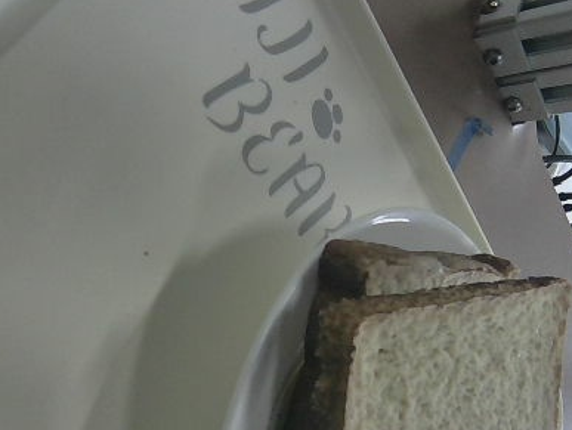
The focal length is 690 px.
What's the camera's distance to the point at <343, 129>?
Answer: 24.8 cm or so.
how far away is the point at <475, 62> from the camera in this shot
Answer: Approximately 35.3 cm.
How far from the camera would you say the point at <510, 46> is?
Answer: The point at <510, 46> sits about 35.4 cm away.
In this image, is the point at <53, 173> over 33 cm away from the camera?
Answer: no
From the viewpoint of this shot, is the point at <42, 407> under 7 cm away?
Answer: no
